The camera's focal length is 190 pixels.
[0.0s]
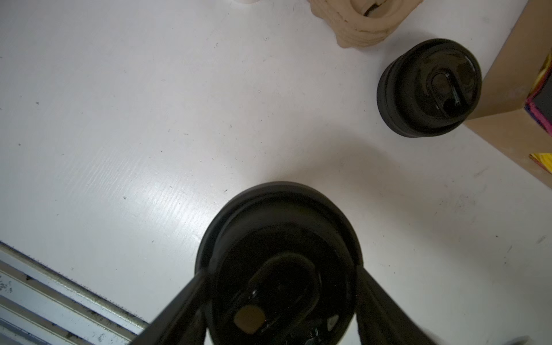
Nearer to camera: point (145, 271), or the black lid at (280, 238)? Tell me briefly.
Should be the black lid at (280, 238).
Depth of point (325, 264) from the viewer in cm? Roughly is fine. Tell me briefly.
Its depth is about 9 cm.
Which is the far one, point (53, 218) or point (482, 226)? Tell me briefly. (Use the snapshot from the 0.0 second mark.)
The farther one is point (482, 226).
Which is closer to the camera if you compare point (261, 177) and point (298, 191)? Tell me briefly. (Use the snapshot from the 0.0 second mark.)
I'd say point (298, 191).
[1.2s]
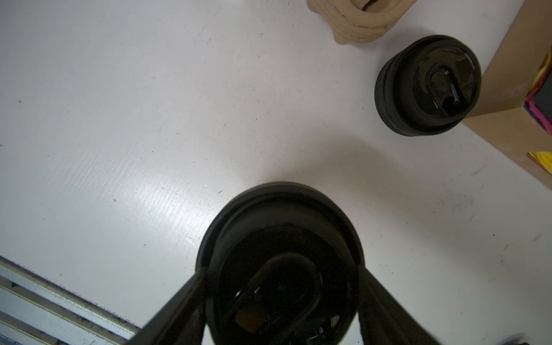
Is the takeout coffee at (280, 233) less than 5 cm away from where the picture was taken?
No
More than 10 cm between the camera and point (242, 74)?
Yes
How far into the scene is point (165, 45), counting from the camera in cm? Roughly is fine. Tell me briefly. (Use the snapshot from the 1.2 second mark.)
The depth is 20 cm.
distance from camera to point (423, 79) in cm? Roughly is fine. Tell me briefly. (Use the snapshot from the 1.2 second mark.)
I'd say 18 cm.
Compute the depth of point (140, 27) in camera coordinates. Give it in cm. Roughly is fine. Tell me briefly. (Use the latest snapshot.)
It's roughly 19 cm from the lens.
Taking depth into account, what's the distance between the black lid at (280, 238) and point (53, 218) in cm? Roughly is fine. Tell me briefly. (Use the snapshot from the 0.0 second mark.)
It's about 27 cm.
